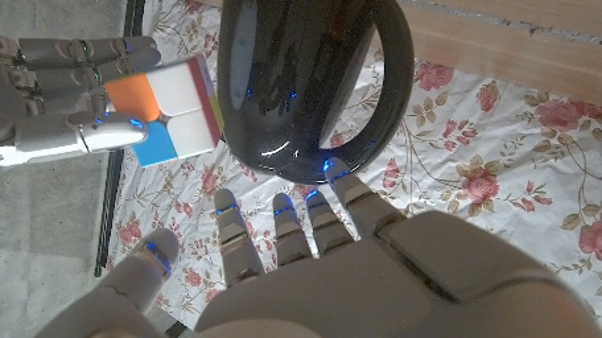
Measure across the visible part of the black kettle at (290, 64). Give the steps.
Real span ≈ 17.6 cm
Edges: (218, 64), (412, 64)
Span in the image = 412 − 218 = 194 px
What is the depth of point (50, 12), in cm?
68.1
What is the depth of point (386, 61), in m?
0.263
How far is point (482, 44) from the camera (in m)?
0.377
